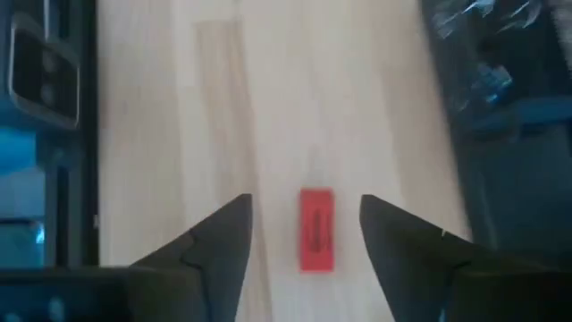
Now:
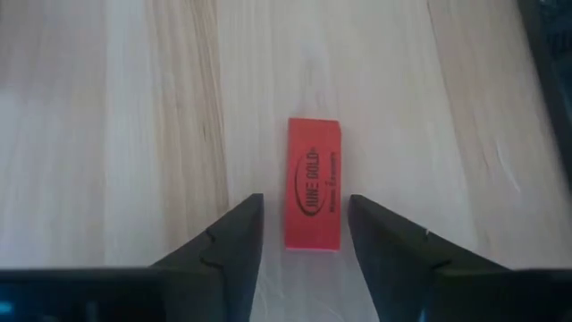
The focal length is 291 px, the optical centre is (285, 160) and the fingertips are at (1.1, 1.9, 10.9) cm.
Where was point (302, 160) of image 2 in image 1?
[309, 217]
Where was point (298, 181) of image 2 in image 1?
[307, 231]
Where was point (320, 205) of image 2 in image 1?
[321, 246]
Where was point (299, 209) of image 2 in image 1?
[309, 248]
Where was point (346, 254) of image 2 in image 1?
[338, 274]
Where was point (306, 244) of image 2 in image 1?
[313, 268]
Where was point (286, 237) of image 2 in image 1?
[301, 264]
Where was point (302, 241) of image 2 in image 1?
[311, 266]
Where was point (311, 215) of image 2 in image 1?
[316, 251]
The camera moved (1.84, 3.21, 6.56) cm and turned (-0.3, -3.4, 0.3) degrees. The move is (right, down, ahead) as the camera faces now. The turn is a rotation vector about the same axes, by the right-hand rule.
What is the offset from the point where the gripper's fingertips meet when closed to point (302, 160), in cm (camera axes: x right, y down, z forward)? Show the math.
In image 1: (309, 217)
Lens distortion: small
Without the rotation = (309, 217) rotated by (0.3, 3.4, -0.3) degrees = (327, 216)
Disparity in y = 216 − 160 = 56 px
Pixels from centre = 216 − 160 = 56 px
Depth = (focal length × move down − pixels from centre × move ahead) / disparity = (291 × 3.21 − 56 × 6.56) / 56 = (934.11 − 367.36) / 56 = 566.75 / 56 = 10.1 cm
Right of the camera = (x − centre x) × depth / focal length = (302 − 285) × 10.1 / 291 = 0.6 cm
Down from the camera = (y − centre y) × depth / focal length = (160 − 160) × 10.1 / 291 = 0.0 cm
Offset = (right, down, depth) − fingertips = (0.6, 0.0, 10.1) − (1.1, 1.9, 10.9) = (-0.5, -1.9, -0.8) cm
Would closing now pinch that exact spot? no
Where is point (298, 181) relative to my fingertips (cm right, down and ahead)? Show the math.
In image 1: (307, 231)
Lens distortion: small
Without the rotation = (307, 231) rotated by (0.3, 3.4, -0.3) degrees = (325, 230)
Disparity in y = 230 − 181 = 49 px
Pixels from centre = 230 − 160 = 70 px
Depth = (focal length × move down − pixels from centre × move ahead) / disparity = (291 × 3.21 − 70 × 6.56) / 49 = (934.11 − 459.2) / 49 = 474.91 / 49 = 9.7 cm
Right of the camera = (x − centre x) × depth / focal length = (298 − 285) × 9.7 / 291 = 0.4 cm
Down from the camera = (y − centre y) × depth / focal length = (181 − 160) × 9.7 / 291 = 0.7 cm
Offset = (right, down, depth) − fingertips = (0.4, 0.7, 9.7) − (1.1, 1.9, 10.9) = (-0.7, -1.2, -1.2) cm
Would closing now pinch that exact spot? maybe
